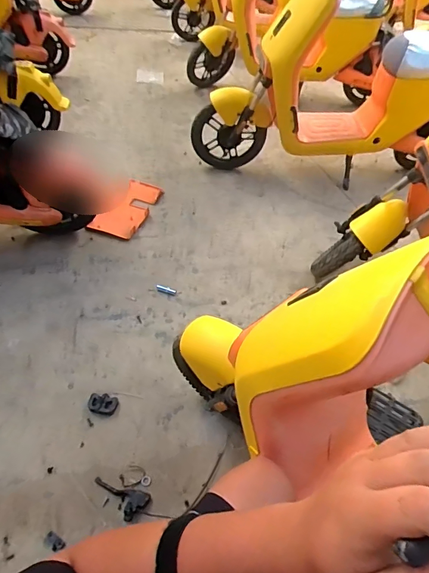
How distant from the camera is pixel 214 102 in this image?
6.357ft

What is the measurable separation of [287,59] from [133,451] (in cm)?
164.0

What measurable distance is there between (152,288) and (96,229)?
408 mm

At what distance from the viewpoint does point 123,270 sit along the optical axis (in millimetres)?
1572

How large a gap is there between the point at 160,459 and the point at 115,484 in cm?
13.5

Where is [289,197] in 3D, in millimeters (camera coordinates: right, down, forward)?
(396, -465, 2130)

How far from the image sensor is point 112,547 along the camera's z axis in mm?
341

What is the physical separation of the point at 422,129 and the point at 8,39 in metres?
2.226

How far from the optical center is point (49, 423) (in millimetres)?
1130

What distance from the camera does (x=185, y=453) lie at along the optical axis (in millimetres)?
1144

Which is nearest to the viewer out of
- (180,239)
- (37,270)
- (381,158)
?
(37,270)

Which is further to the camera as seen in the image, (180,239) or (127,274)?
(180,239)

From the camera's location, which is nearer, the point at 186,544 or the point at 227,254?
the point at 186,544

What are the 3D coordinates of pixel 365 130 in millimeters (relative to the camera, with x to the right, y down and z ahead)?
(742, -764, 2003)

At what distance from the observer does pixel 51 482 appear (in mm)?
1030

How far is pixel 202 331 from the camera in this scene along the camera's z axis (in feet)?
3.161

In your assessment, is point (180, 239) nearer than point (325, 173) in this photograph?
Yes

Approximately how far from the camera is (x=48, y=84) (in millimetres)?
2223

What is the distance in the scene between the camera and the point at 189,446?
3.804 feet

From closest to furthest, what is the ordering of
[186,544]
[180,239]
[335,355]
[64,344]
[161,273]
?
[186,544] → [335,355] → [64,344] → [161,273] → [180,239]

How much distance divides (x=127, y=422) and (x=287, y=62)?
157.5cm

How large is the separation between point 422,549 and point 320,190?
212.4cm

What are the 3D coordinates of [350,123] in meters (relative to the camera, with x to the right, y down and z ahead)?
(0.671, -0.802, 2.010)
